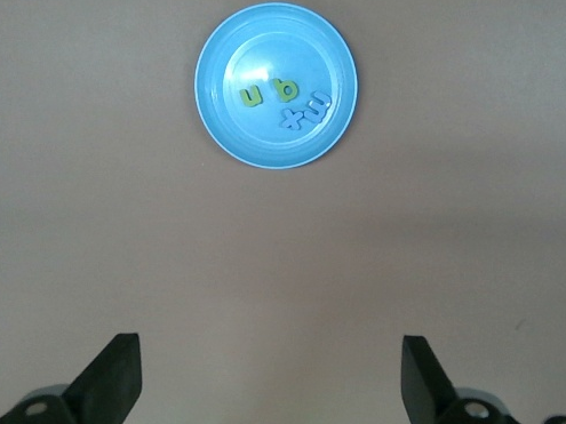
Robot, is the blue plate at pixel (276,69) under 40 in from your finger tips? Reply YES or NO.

YES

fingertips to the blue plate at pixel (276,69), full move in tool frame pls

left by 0.7 in; up by 7.2 in; forward by 16.0 in

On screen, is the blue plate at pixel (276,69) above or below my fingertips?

above

